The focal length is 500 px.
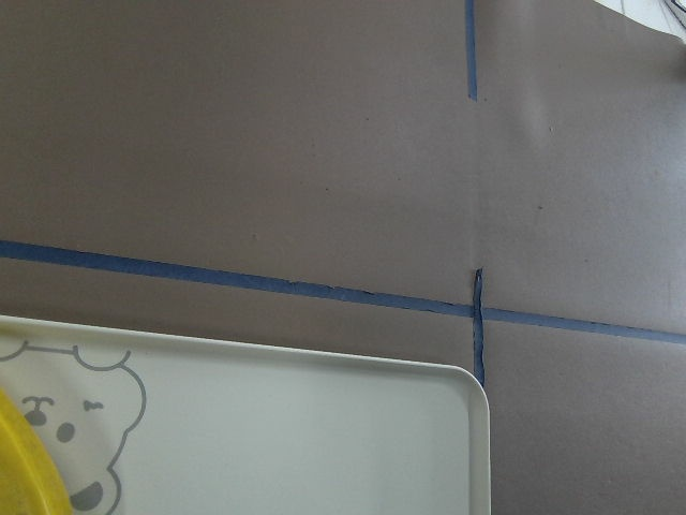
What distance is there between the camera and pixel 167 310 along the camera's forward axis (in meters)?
0.320

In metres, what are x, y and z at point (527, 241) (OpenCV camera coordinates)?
(0.172, -0.017, 0.464)

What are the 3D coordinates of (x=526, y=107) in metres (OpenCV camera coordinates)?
(0.186, -0.155, 0.507)

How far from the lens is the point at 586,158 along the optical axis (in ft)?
1.733

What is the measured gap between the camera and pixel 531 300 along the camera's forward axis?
0.450 m

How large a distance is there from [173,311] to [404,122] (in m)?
0.251

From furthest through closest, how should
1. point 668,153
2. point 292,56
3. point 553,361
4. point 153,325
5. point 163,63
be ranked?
point 668,153 → point 553,361 → point 292,56 → point 163,63 → point 153,325

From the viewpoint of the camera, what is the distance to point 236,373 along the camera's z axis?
0.327 metres

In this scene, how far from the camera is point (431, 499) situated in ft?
1.195

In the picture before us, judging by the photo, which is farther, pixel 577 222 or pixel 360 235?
pixel 577 222

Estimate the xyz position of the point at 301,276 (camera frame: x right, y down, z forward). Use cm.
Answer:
(-3.0, 1.2, 36.4)

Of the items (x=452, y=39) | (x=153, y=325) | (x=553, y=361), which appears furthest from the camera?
(x=452, y=39)

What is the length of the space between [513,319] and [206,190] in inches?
11.01

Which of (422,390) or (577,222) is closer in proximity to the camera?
(422,390)

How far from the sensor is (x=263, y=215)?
0.362 m

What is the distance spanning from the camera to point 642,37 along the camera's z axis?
62.6 centimetres

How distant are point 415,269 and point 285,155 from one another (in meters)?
0.138

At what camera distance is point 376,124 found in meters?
0.423

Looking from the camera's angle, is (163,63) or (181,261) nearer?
(181,261)

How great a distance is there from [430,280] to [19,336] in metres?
0.286

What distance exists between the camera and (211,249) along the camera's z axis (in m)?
0.341

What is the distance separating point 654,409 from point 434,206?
0.301 m

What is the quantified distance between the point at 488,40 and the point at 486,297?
0.877ft
